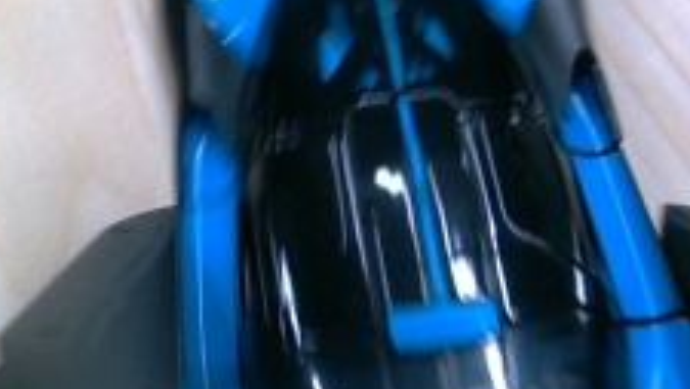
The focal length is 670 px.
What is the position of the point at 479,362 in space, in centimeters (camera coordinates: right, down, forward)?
(1.5, 1.8, 7.2)

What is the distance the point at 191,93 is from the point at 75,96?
0.052m

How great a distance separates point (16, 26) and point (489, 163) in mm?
104

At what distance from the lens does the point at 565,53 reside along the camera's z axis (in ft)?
0.274

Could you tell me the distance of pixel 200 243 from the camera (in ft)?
0.260

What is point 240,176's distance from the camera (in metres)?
0.082

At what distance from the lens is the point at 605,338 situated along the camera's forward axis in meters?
0.073

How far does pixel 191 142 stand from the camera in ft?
0.276

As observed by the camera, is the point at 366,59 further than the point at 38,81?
No

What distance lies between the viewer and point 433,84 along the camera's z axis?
84mm

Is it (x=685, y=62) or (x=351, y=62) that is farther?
(x=685, y=62)

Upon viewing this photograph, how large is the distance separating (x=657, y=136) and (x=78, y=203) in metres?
0.103

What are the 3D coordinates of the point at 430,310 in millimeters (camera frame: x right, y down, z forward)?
(10, 13, 74)

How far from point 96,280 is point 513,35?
0.188 ft

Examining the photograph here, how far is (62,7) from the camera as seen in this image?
0.137 meters

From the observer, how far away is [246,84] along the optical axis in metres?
0.085

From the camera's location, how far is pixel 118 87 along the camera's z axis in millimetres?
127

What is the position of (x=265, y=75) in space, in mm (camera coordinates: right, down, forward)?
(-10, -15, 85)

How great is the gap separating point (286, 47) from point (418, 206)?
0.090 ft

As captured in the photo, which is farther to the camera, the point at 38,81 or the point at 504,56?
the point at 38,81

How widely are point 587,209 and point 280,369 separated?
40 millimetres
